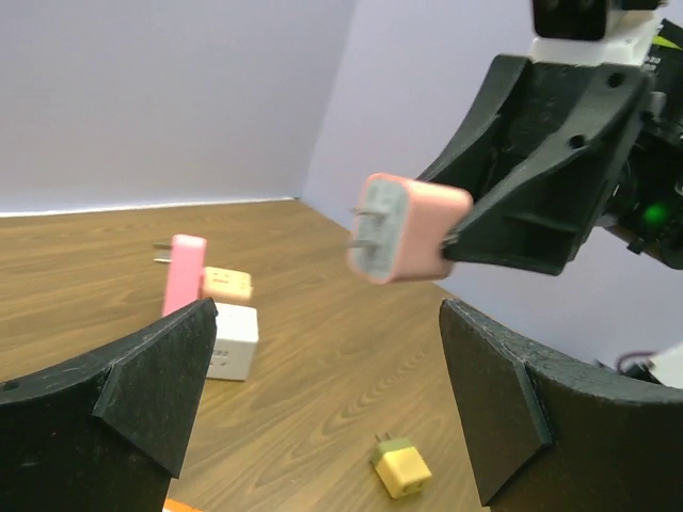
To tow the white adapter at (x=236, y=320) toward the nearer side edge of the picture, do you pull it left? Yes
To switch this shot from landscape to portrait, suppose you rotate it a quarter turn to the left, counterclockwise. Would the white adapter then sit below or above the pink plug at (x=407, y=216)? Below
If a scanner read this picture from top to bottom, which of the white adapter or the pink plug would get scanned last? The white adapter
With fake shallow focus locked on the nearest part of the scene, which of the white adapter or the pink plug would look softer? The white adapter
